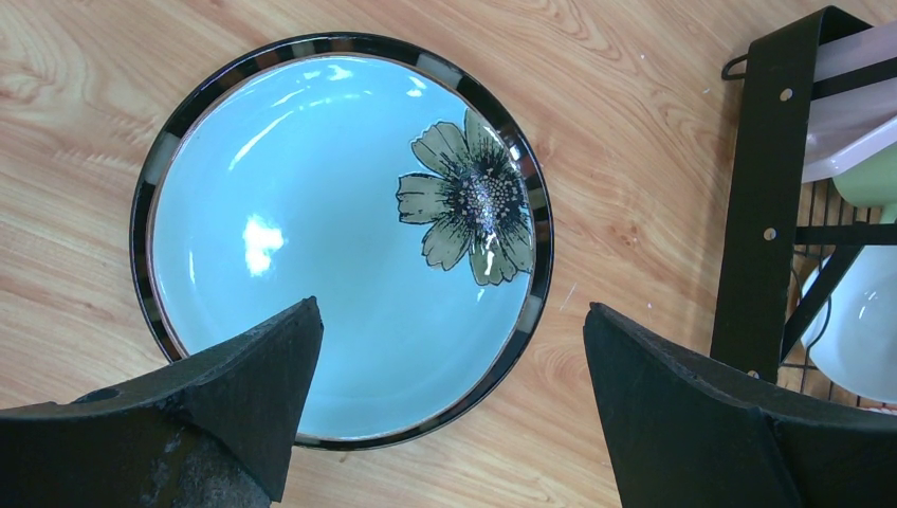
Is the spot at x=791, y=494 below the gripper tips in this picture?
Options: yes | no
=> yes
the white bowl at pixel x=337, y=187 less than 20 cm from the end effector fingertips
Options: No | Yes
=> Yes
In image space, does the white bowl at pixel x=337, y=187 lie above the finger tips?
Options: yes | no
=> yes
